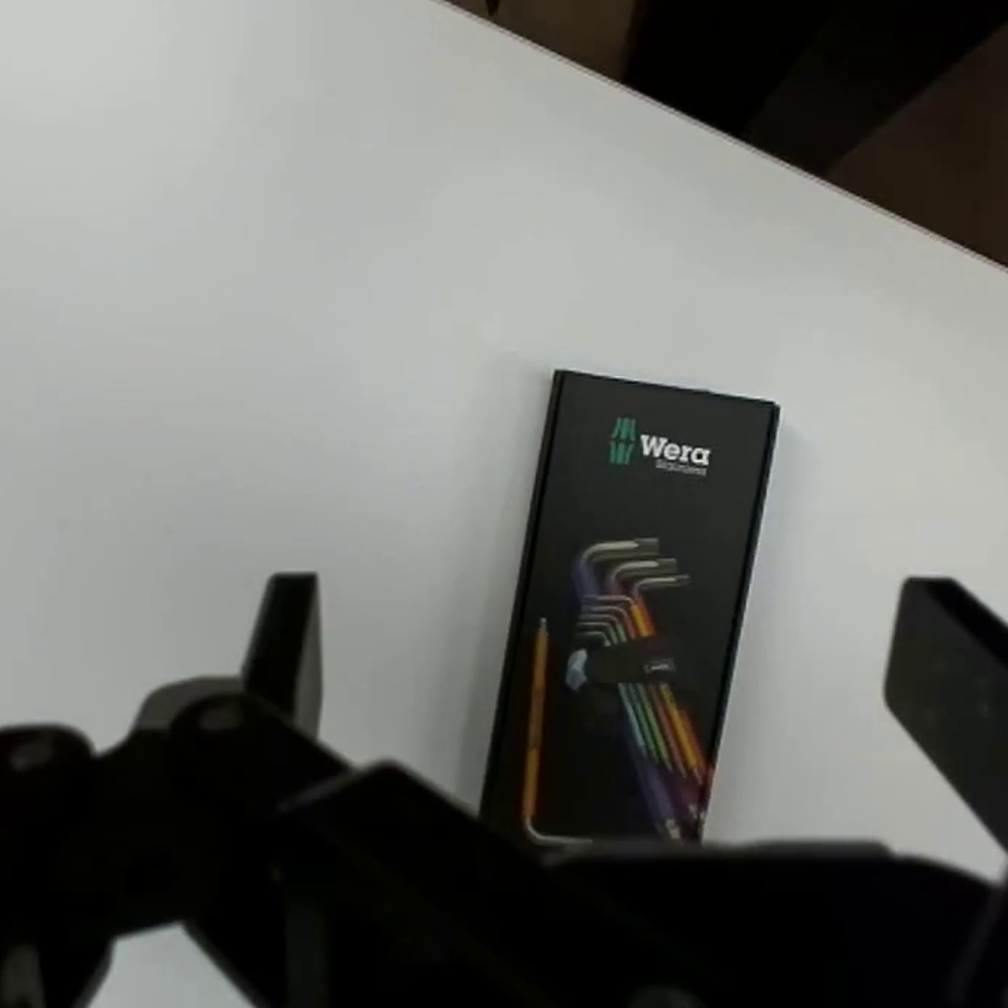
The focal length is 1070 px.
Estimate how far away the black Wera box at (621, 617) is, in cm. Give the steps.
Actual size: about 9.6 cm
Edge pixels: (518, 599), (738, 638)
Size in the image = sqrt((738 - 518)^2 + (638 - 599)^2) = 223 px
Distance = focal length * actual size / size in the image = 1070 * 9.6 / 223 = 46.1 cm
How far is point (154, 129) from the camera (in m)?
0.50
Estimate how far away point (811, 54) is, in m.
0.73
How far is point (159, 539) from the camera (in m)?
0.52
